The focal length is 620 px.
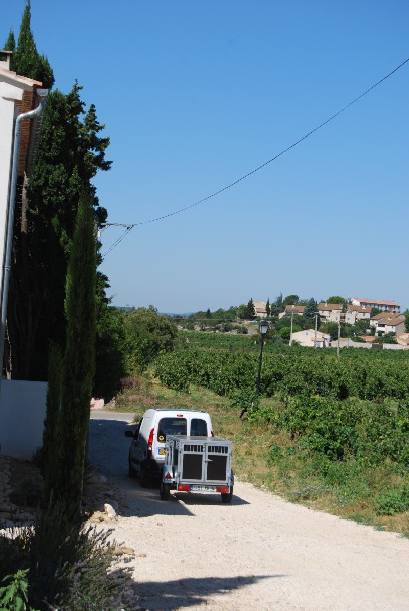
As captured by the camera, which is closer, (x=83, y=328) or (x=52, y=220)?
(x=83, y=328)

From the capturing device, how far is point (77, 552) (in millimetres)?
5172

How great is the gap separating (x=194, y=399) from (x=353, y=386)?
12381mm

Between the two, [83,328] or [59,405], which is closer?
[83,328]

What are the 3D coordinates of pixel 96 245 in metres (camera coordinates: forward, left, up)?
(7.66, 1.34, 0.74)

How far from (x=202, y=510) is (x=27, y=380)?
4782 mm

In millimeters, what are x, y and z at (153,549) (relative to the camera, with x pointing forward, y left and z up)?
(8070, 664, -3189)

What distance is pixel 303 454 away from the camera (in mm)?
16250

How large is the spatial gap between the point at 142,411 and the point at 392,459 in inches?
651

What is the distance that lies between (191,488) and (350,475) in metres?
4.11

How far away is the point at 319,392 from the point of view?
41125mm

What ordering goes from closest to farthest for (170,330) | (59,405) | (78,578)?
(78,578) → (59,405) → (170,330)

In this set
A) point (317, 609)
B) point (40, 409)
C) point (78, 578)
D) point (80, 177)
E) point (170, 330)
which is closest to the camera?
point (78, 578)

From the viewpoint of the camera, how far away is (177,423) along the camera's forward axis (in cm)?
1355

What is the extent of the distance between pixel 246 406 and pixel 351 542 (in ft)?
48.9

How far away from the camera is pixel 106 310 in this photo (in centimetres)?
1666

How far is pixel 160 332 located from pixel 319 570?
5445cm

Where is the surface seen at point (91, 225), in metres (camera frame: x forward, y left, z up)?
(7.55, 1.38, 0.97)

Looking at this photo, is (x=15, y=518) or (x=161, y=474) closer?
(x=15, y=518)

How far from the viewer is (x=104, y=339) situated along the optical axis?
16188mm

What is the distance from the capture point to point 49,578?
471 centimetres

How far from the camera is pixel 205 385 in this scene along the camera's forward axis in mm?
42406

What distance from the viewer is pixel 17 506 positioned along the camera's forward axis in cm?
841
